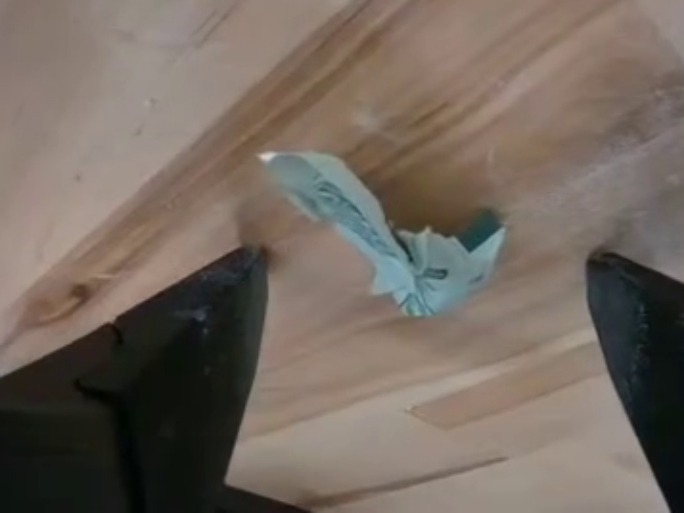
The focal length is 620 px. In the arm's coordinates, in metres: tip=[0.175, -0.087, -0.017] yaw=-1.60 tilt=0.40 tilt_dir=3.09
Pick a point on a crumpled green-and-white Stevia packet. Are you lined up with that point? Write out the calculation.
Crumpled green-and-white Stevia packet: pixel (389, 234)
Going straight down, the gripper lands at: (441, 281)
Gap right in the picture ≈ -0.009 m
Gap up in the picture ≈ 0.014 m
Picture right, in the arm's axes = (cos(yaw), sin(yaw)) = (cos(-1.60), sin(-1.60)) = (-0.029, -1.000)
Picture up, in the arm's axes = (-sin(yaw), cos(yaw)) = (1.000, -0.029)
Move = gap right * picture right + gap up * picture up = -0.009 * (-0.029, -1.000) + 0.014 * (1.000, -0.029) = (0.014, 0.009) m
Goal = tip + move = (0.175, -0.087) + (0.014, 0.009) = (0.189, -0.078) m
Length of the move = sqrt(0.014^2 + 0.009^2) = 0.017 m
Lined up (within 0.02 m)? 0.017 < 0.02, so yes
